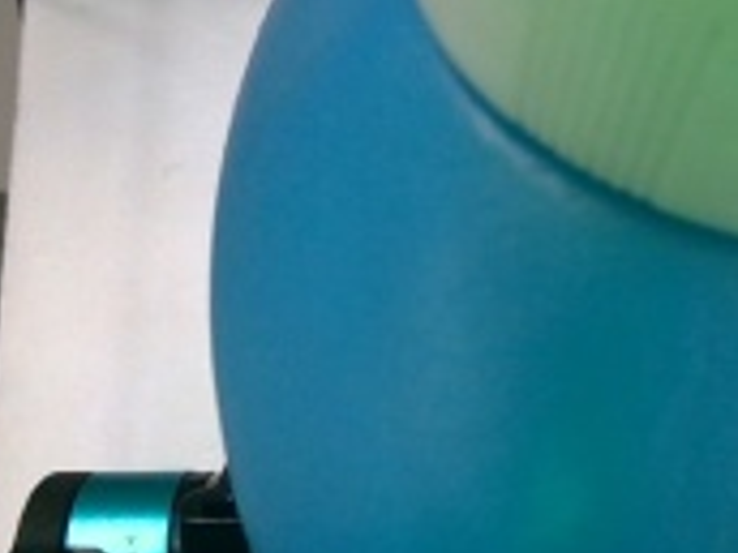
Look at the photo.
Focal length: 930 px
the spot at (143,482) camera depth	9 cm.
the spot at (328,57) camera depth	6 cm.
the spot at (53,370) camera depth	32 cm.
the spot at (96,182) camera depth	36 cm.
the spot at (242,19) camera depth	39 cm.
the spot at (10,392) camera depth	32 cm.
